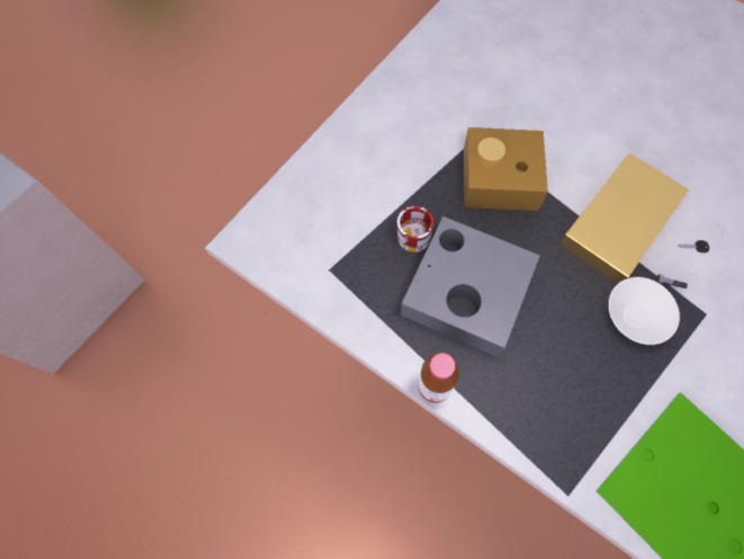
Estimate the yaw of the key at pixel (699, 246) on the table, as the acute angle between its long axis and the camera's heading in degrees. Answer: 82°.
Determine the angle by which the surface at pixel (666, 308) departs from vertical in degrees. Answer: 45°.
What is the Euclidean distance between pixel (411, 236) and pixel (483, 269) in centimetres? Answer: 11.9 centimeters.
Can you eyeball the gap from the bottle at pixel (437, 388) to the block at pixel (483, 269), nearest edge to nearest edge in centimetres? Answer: 5.0 centimeters.
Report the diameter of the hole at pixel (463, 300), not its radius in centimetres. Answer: 5.1 centimeters.
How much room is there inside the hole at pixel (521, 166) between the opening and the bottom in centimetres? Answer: 2.2 centimeters.
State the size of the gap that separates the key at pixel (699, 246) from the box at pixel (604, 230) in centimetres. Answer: 3.7 centimeters.
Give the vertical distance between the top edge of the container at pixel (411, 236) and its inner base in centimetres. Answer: 4.8 centimeters.
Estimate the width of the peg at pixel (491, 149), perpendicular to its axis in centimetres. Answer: 4.3 centimeters.
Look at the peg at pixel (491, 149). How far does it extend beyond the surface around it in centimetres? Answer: 2.1 centimeters.
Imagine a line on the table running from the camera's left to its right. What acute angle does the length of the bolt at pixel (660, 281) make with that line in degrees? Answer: 17°.
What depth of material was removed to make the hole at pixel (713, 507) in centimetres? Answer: 0.7 centimeters.
